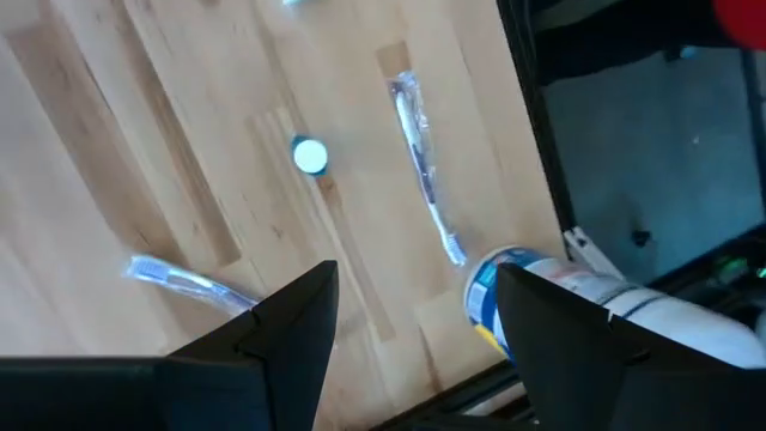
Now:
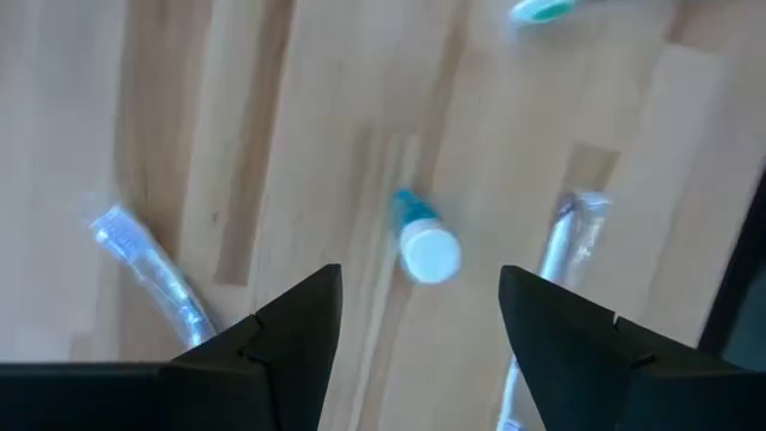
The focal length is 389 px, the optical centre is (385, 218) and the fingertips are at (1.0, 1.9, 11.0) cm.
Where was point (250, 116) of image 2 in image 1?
[175, 153]
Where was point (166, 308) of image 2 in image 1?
[201, 296]
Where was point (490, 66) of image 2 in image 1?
[295, 38]
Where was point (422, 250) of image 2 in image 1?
[307, 154]
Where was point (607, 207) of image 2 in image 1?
[417, 76]
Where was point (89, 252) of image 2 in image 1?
[135, 293]
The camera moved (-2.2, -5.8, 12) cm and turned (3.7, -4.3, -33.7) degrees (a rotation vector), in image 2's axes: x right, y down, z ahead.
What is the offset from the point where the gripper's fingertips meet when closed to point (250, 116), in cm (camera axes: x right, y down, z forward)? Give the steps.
Same point in image 1: (175, 153)
Lens distortion: small, but there's too little parallax to triangulate reliably
Depth by eye: about 22.5 cm
Right of the camera = (x - centre x) * depth / focal length = (250 - 385) * 22.5 / 389 = -7.8 cm
Down from the camera = (y - centre y) * depth / focal length = (116 - 218) * 22.5 / 389 = -5.9 cm
Offset = (right, down, depth) - fingertips = (-7.8, -5.9, 22.5) - (1.0, 1.9, 11.0) = (-8.8, -7.8, 11.5) cm
Between the fingers? no
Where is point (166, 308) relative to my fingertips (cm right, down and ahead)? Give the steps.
Same point in image 1: (201, 296)
Lens distortion: small
Without the rotation = (201, 296) rotated by (-3.7, 4.3, 33.7) degrees = (214, 213)
Disparity in y = 213 - 308 = -95 px
Pixels from centre = 213 - 218 = -5 px
Depth = (focal length * move down - pixels from centre * move ahead) / disparity = (389 * (-5.8) - (-5) * 12) / (-95) = (-2256.2 - (-60)) / (-95) = -2196.2 / (-95) = 23.1 cm
Right of the camera = (x - centre x) * depth / focal length = (166 - 385) * 23.1 / 389 = -13.0 cm
Down from the camera = (y - centre y) * depth / focal length = (308 - 218) * 23.1 / 389 = 5.3 cm
Offset = (right, down, depth) - fingertips = (-13.0, 5.3, 23.1) - (1.0, 1.9, 11.0) = (-14.0, 3.4, 12.1) cm
Between the fingers? no
